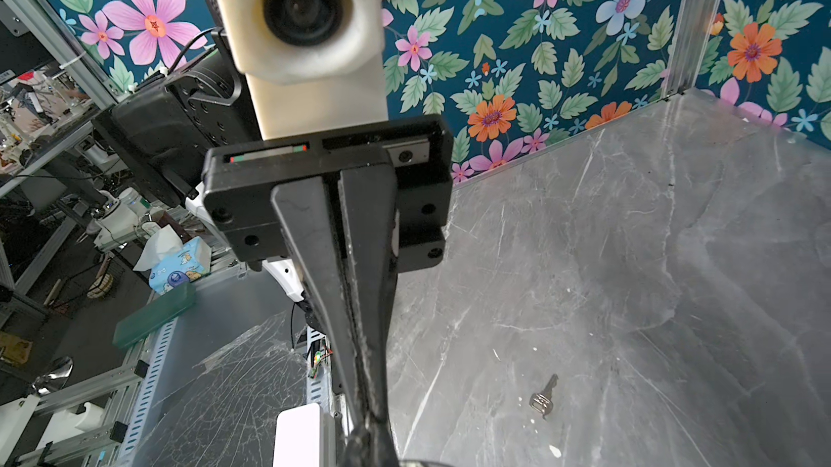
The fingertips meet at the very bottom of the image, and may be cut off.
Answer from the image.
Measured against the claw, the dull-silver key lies right.
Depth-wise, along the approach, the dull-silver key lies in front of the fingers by 0.240 m.
